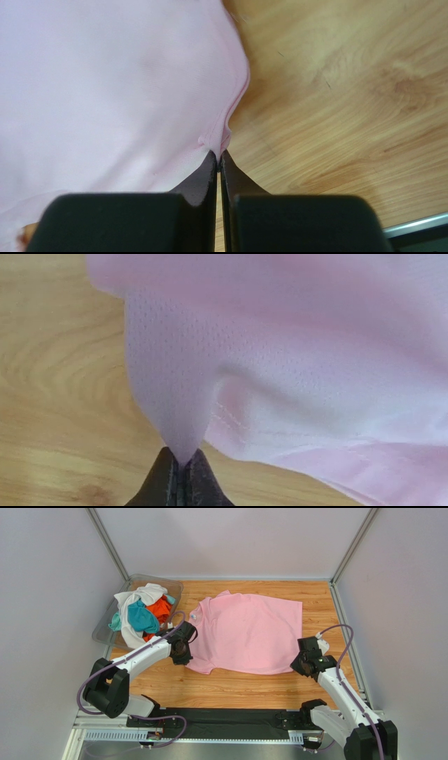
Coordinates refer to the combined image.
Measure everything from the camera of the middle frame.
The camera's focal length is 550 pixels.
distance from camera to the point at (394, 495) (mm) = 208
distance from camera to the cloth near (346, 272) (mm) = 168
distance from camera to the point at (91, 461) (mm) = 199
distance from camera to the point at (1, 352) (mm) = 173
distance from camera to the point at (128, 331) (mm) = 169
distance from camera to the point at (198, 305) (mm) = 166
